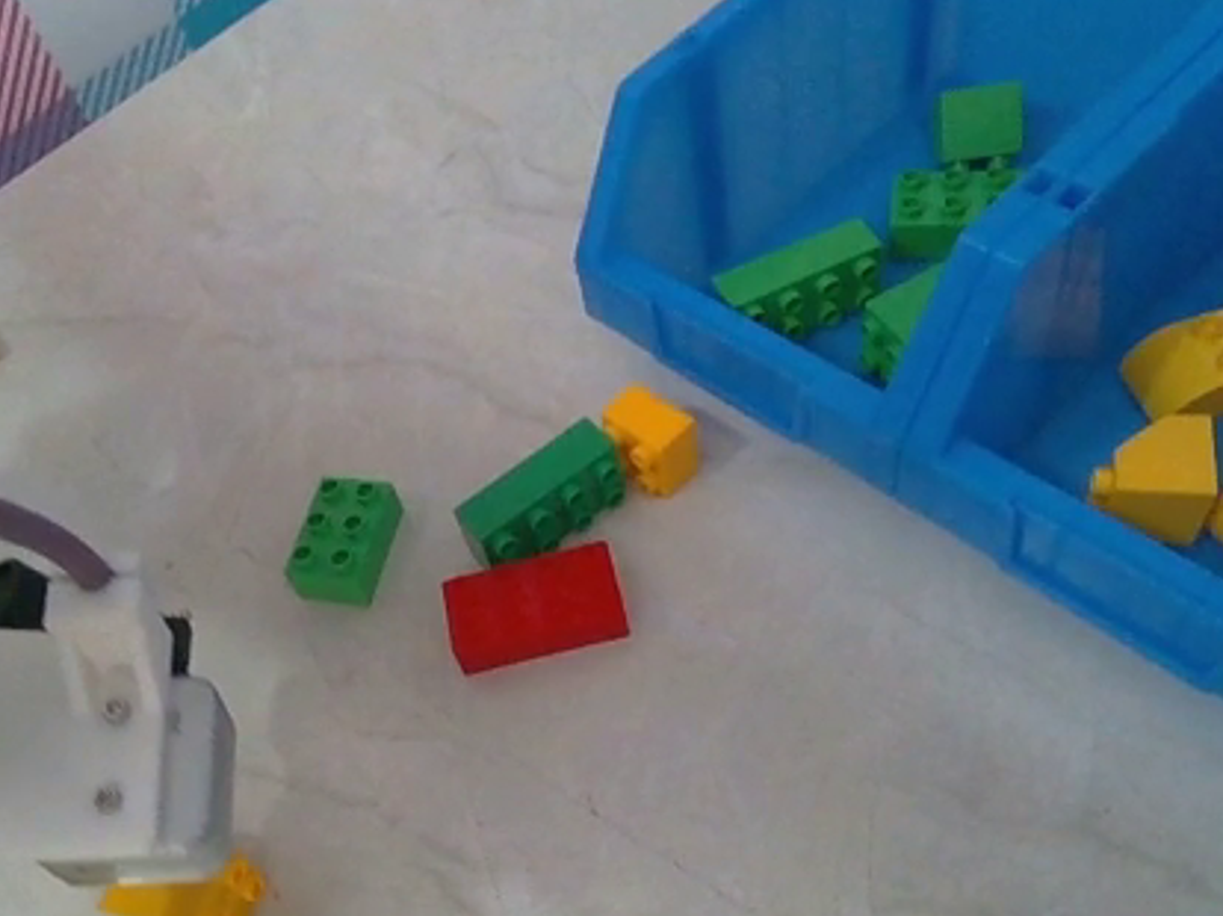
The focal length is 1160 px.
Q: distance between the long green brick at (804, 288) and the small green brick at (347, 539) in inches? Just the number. 8.1
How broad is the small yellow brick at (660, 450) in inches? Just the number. 1.1
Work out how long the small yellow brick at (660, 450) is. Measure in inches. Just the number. 1.6
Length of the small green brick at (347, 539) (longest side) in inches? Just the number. 2.0
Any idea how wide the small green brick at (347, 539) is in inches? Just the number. 1.3
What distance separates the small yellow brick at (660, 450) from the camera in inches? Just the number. 16.9
